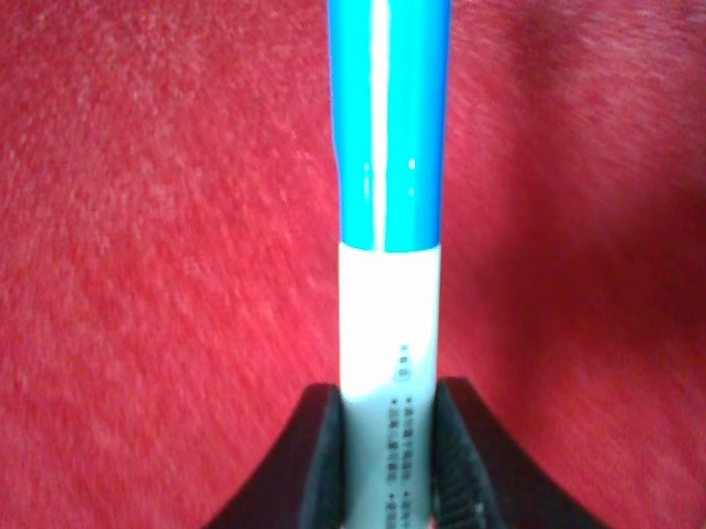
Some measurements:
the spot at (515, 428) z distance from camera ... 18 cm
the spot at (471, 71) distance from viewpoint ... 17 cm
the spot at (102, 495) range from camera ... 19 cm
